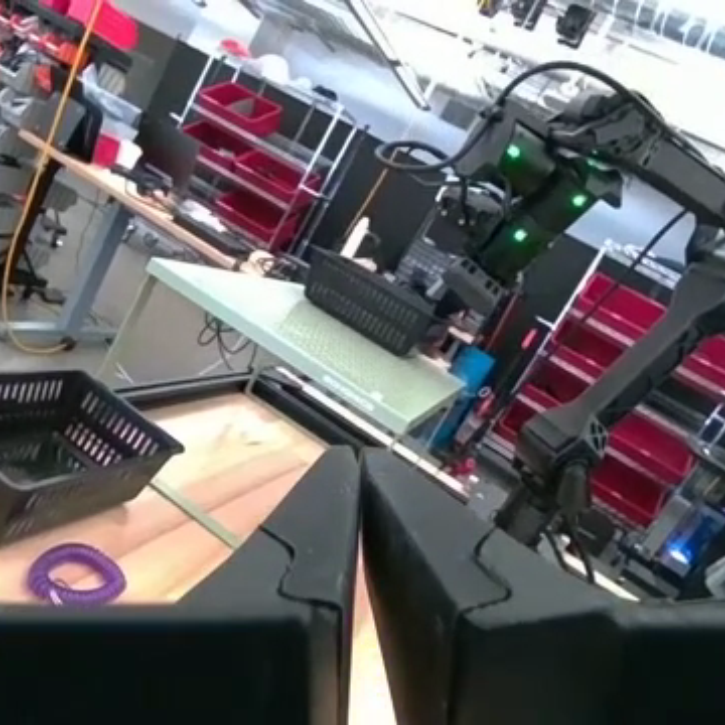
Q: If someone blew on the purple coil from the side facing away from the middle of the photo, which way would it drift in the image, left or right?
A: right
Q: Someone sees this photo reflected in a mirror. Which half, right or left, should they look at to find the purple coil?
A: right
